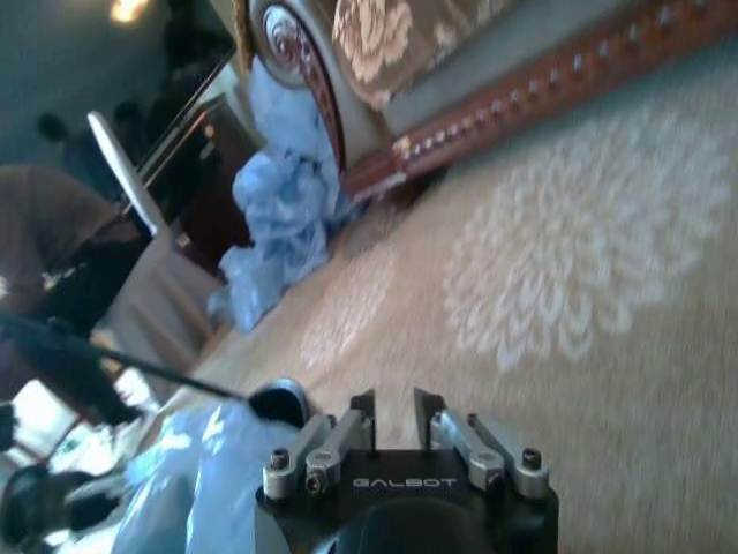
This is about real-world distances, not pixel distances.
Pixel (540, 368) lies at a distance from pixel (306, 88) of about 0.82 m.
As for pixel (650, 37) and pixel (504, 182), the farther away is pixel (504, 182).
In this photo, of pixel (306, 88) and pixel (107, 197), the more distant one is pixel (107, 197).
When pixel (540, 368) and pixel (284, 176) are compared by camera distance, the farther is pixel (284, 176).
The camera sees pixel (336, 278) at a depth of 1.17 m.
